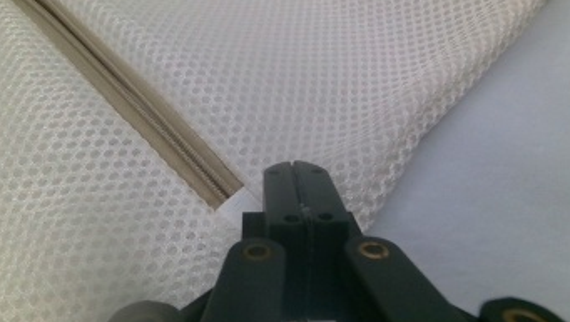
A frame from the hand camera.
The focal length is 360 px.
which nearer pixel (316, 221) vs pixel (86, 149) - pixel (316, 221)
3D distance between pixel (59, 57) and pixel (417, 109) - 125 millimeters
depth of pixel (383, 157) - 101 millimeters
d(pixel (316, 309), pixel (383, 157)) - 45 millimeters
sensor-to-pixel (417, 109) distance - 109 millimeters
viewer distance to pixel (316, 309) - 75 millimeters
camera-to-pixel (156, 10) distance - 159 millimeters
